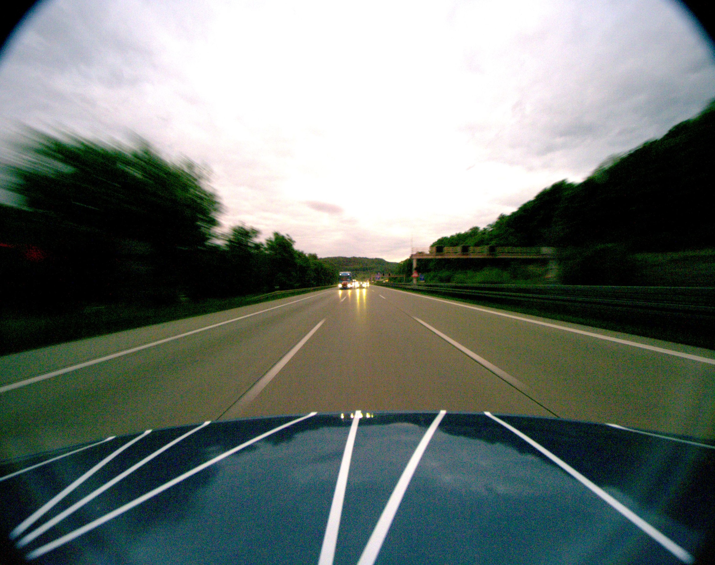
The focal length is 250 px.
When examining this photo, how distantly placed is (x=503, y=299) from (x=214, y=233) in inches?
916

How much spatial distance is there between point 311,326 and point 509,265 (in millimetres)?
71510

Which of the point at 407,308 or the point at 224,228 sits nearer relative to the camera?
the point at 407,308

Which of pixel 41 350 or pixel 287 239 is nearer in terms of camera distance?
pixel 41 350

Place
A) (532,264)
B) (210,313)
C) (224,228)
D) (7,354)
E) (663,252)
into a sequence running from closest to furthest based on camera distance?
1. (7,354)
2. (210,313)
3. (224,228)
4. (663,252)
5. (532,264)

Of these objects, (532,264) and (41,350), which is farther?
(532,264)

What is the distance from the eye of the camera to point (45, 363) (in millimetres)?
5803

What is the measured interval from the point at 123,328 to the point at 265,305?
9946 mm

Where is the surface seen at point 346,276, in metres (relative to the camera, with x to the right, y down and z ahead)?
(-2.89, -2.02, 56.52)

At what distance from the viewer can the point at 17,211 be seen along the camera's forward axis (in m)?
11.4

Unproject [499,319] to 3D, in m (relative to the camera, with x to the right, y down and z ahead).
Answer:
(5.72, 1.38, 10.22)

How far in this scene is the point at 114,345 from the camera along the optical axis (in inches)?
289

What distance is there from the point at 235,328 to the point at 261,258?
27396 mm

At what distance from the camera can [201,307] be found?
14339mm

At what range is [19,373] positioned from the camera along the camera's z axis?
5152 mm

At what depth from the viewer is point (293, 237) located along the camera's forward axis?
41.1 metres

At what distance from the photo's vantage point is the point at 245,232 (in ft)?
96.2

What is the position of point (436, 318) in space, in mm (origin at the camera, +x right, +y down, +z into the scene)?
(3342, 1437, 10782)

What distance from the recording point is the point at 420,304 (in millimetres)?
17071

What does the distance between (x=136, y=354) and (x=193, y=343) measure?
129 cm

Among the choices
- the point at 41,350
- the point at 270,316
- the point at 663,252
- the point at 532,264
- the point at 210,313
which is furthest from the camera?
the point at 532,264

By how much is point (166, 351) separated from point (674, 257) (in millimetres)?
53245

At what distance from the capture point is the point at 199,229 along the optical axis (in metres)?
21.2
